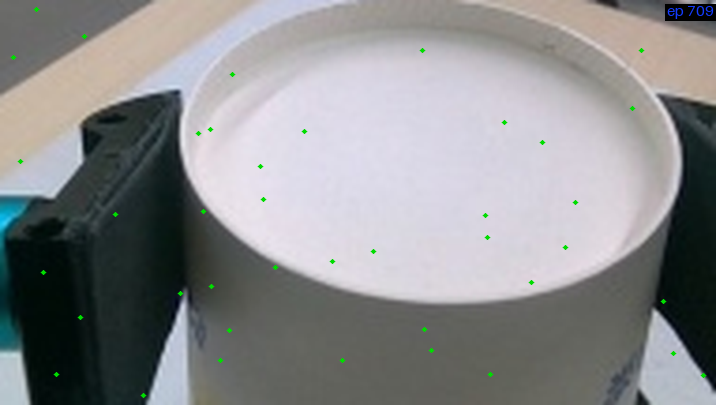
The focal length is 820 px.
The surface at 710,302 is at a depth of 9cm.
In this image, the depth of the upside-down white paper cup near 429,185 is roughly 9cm.
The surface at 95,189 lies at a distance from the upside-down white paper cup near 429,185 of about 4cm.
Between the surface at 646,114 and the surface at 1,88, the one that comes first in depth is the surface at 646,114.
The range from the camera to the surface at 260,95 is 10cm.
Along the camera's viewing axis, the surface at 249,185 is 9cm out.
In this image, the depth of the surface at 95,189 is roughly 8cm.
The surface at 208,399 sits 10cm from the camera.
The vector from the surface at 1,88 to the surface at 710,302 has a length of 154cm.
